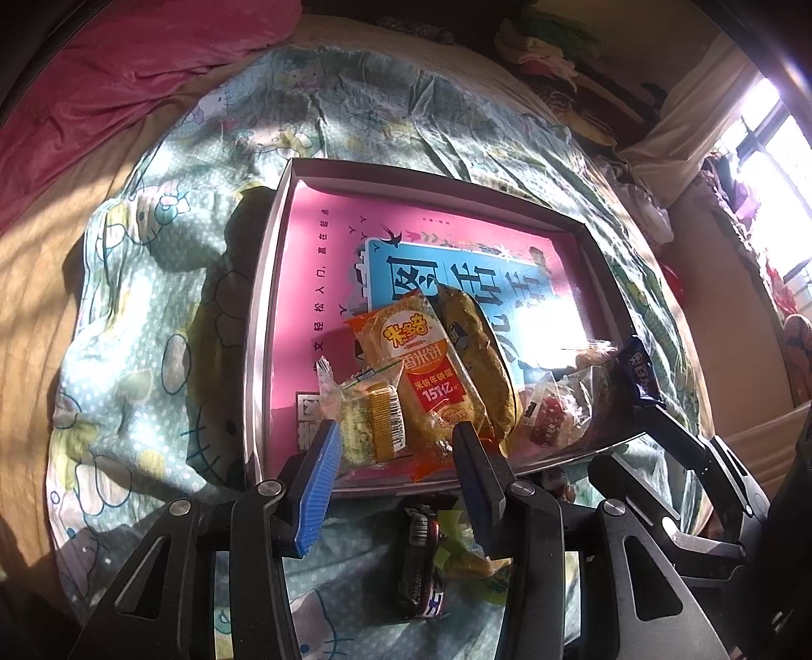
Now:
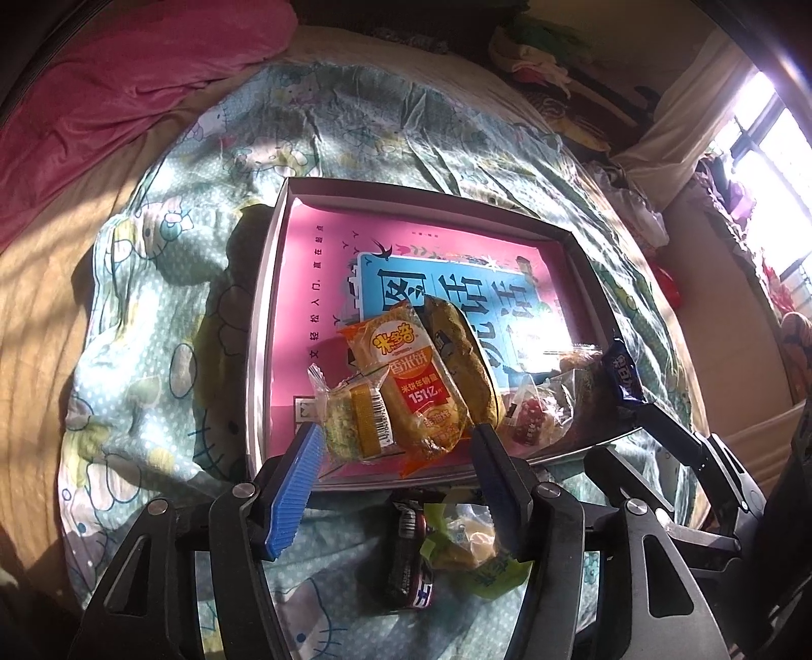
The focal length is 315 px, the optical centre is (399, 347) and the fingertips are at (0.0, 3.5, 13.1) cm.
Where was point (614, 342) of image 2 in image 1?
[631, 339]
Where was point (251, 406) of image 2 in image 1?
[249, 404]
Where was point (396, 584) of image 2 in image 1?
[406, 594]
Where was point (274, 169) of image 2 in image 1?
[277, 151]
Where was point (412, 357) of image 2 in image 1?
[426, 351]
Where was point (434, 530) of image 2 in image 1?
[447, 537]
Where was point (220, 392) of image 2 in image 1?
[215, 387]
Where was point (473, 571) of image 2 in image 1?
[486, 578]
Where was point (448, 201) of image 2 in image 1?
[460, 187]
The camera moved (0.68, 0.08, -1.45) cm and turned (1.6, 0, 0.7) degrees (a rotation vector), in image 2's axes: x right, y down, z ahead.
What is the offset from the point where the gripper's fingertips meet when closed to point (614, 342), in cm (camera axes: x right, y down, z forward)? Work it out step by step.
Same point in image 1: (631, 339)
Lens distortion: too large to triangulate
Estimated depth: about 20.3 cm
Right of the camera: about 16.7 cm
Down from the camera: about -0.4 cm
Offset = (right, down, depth) - fingertips = (16.7, -0.4, 20.3) - (0.0, 3.5, 13.1) = (16.7, -3.9, 7.2) cm
Between the fingers? no
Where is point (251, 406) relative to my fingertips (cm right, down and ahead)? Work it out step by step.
Same point in image 1: (249, 404)
Lens distortion: small
With the camera's turn undone = (249, 404) rotated by (-1.6, 0, -0.7) degrees = (249, 415)
Parallax in y = 415 - 406 = 9 px, too small to triangulate
Estimated depth: about 14.3 cm
Right of the camera: about -7.4 cm
Down from the camera: about 3.0 cm
Offset = (right, down, depth) - fingertips = (-7.4, 3.0, 14.3) - (0.0, 3.5, 13.1) = (-7.4, -0.5, 1.2) cm
Between the fingers? no
